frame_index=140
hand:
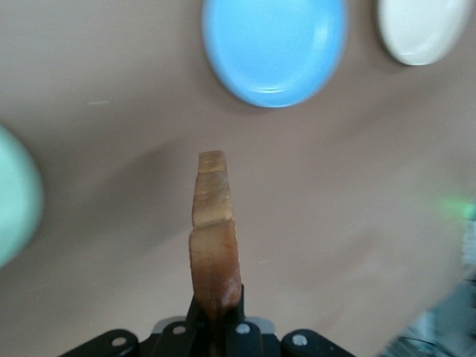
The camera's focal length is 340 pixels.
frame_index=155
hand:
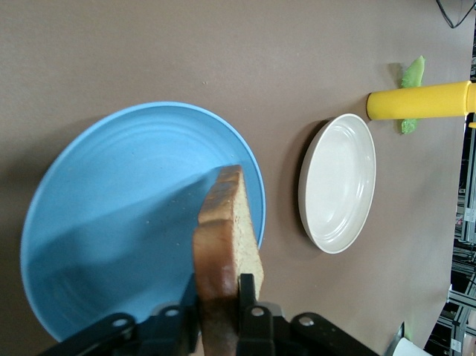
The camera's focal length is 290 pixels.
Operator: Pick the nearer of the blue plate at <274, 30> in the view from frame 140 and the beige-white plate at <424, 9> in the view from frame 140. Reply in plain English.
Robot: The nearer one is the blue plate.
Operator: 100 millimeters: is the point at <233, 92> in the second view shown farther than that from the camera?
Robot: yes
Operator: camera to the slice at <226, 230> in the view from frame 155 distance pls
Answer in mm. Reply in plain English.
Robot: Its depth is about 132 millimeters.
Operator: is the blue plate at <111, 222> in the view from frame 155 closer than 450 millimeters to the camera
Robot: yes
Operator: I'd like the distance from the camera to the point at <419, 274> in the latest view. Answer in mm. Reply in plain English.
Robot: I'd say 856 millimeters.
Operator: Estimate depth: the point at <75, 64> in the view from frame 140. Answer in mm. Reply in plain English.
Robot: Looks like 361 millimeters.
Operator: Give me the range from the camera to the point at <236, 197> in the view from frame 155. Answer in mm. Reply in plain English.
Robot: That's 172 millimeters.
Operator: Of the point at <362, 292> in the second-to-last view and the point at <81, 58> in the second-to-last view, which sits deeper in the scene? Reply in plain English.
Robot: The point at <362, 292> in the second-to-last view lies farther out.
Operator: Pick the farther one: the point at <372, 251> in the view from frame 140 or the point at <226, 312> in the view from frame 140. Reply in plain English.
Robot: Looks like the point at <372, 251> in the view from frame 140.
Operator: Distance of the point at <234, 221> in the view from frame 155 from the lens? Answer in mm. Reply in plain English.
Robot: Estimated at 148 millimeters.
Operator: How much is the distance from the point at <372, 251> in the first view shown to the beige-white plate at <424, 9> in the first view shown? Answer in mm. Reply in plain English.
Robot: Close to 445 millimeters.
